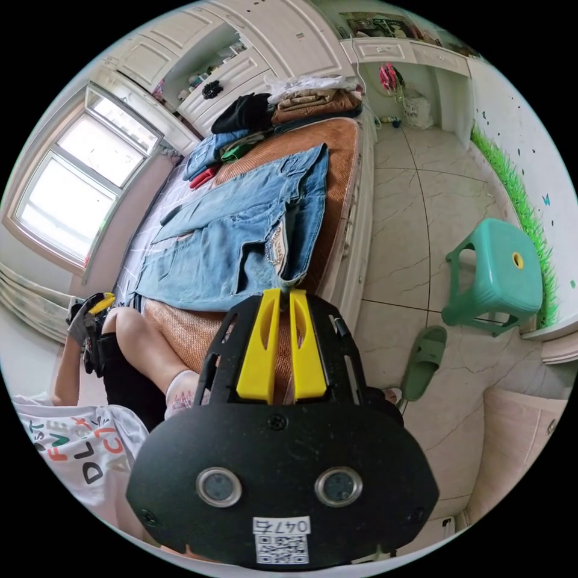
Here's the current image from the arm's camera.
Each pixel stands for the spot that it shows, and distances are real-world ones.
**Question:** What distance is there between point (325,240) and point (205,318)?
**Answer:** 0.30 metres

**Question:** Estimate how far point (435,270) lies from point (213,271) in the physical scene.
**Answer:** 0.86 metres

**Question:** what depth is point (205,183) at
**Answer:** 0.72 metres

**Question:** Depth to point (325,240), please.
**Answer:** 0.28 metres

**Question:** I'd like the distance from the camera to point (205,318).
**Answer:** 0.35 metres

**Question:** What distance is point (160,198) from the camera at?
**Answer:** 1.31 metres

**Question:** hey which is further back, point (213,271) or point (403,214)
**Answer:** point (403,214)

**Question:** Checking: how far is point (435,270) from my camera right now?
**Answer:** 0.59 metres

